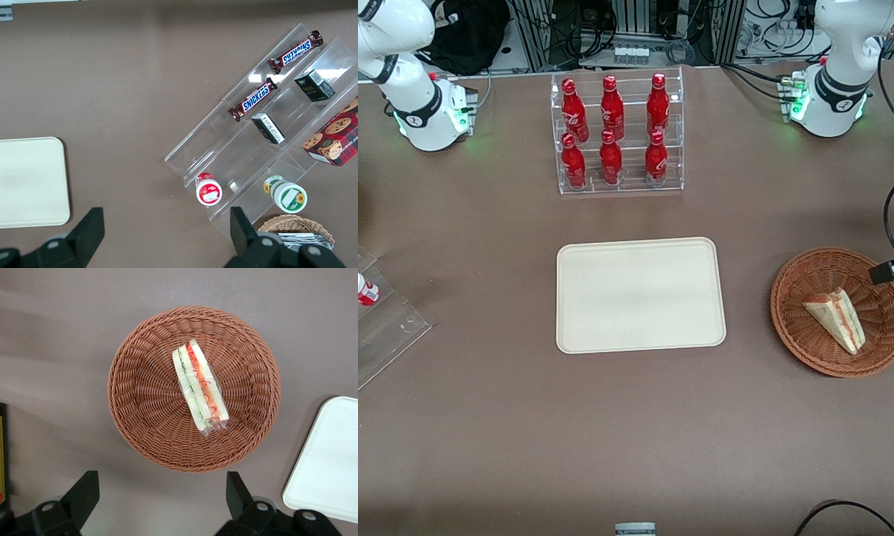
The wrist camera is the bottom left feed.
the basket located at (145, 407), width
Around 29 centimetres across.
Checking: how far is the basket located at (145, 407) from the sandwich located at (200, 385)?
Close to 15 centimetres.
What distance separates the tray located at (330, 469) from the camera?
Approximately 45 centimetres.
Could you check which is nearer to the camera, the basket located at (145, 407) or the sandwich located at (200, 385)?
The nearer one is the sandwich.
